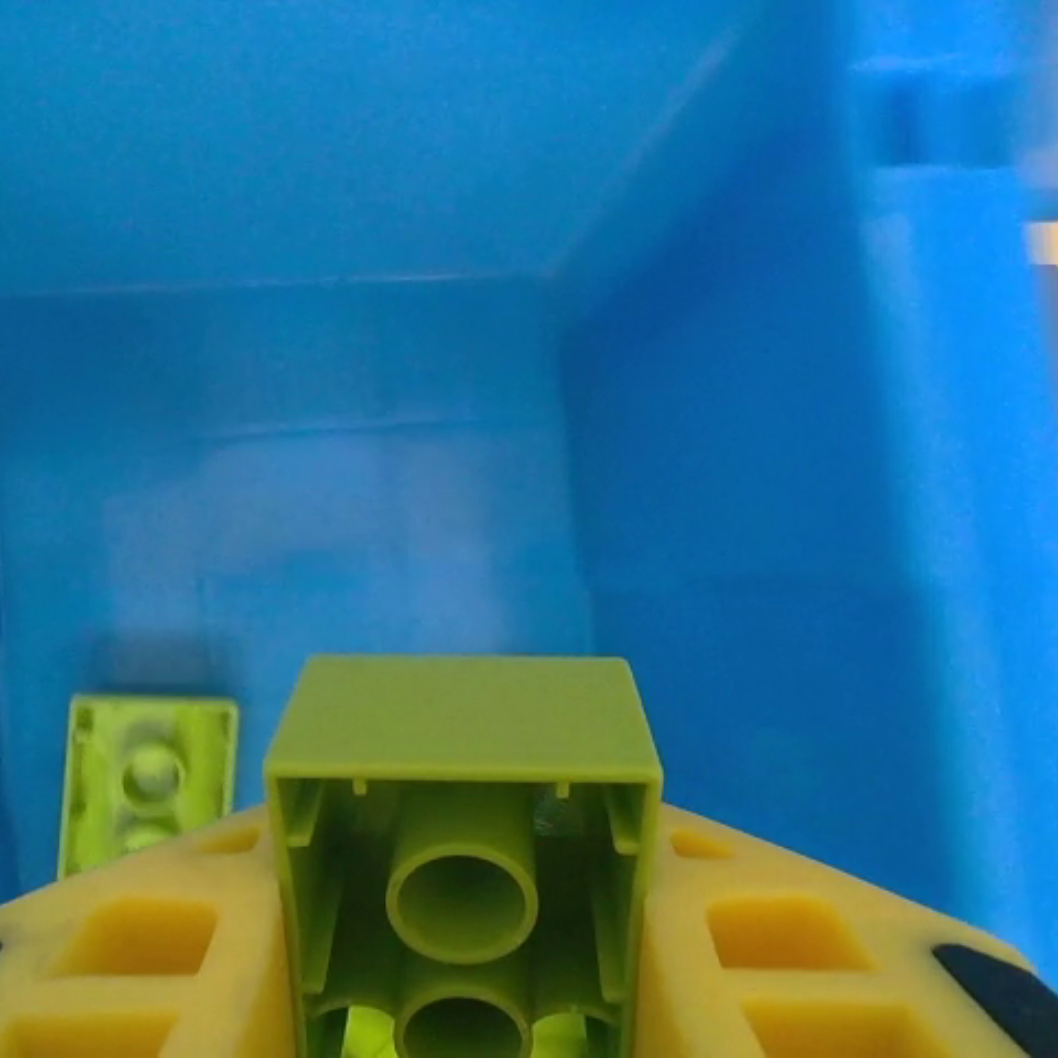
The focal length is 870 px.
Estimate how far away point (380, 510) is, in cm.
19.0
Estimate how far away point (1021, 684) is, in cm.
9.2
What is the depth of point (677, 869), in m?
0.074
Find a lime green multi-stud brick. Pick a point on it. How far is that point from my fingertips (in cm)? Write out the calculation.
Where the fingertips would meet: pixel (461, 855), depth ≈ 9.3 cm
Lime green multi-stud brick: pixel (461, 803), depth ≈ 7.3 cm
Ahead = object depth - fingertip depth = 7.3 - 9.3 = -2.0 cm
Right of the fingertips ≈ 0.0 cm
Down from the fingertips ≈ -1.2 cm
Total distance = √(ahead² + right² + down²) = √((-2.0)² + 0.0² + (-1.2)²) = 2.3 cm
